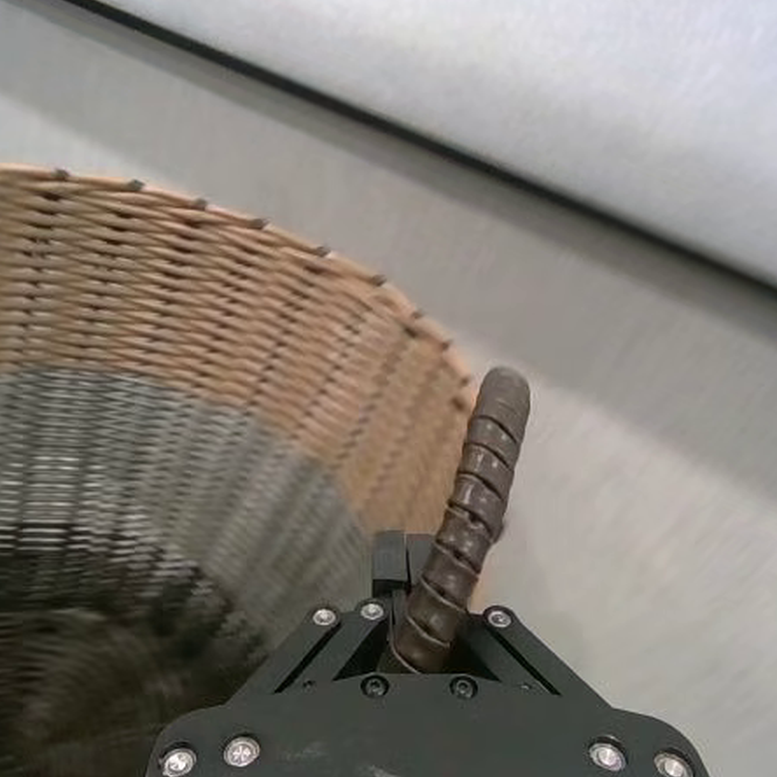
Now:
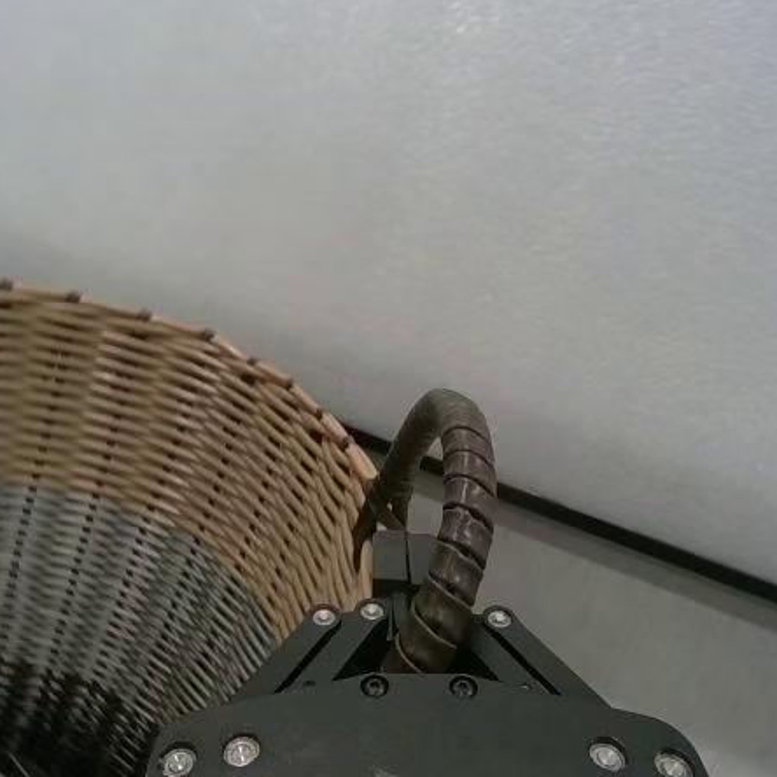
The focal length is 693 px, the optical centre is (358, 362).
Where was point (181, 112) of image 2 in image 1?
out of view
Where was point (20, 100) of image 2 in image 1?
out of view
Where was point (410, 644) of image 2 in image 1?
on the gripper
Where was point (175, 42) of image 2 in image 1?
out of view
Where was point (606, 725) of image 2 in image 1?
on the gripper
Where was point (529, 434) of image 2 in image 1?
out of view
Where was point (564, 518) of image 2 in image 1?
out of view
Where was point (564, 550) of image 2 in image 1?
out of view
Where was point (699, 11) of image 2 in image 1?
out of view
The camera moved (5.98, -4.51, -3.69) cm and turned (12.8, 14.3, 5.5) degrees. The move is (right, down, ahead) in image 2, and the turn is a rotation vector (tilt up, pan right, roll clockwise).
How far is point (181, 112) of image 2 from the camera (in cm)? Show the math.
Same point in image 1: out of view, so can't triangulate
Estimated depth: about 50.0 cm
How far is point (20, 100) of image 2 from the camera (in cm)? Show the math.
Same point in image 1: out of view, so can't triangulate
Estimated depth: about 53.3 cm
